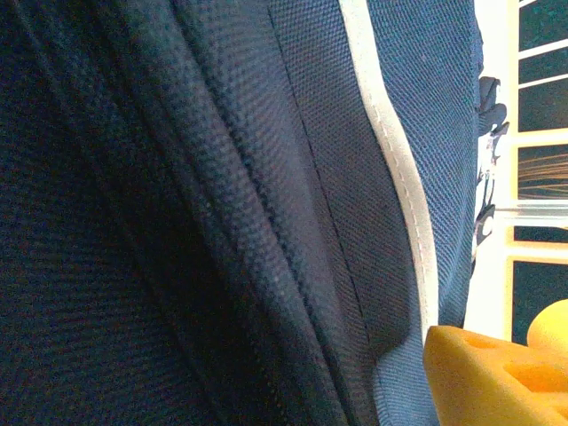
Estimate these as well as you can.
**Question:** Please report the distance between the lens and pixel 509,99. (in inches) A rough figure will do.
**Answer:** About 19 in.

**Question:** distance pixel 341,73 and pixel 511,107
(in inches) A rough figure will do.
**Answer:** That's roughly 20 in.

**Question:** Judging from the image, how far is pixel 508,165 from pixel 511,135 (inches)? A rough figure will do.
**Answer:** I get 4 in.

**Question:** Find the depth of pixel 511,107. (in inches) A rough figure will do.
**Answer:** Somewhere near 19 in.

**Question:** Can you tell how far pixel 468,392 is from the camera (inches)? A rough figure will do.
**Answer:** 3 in.

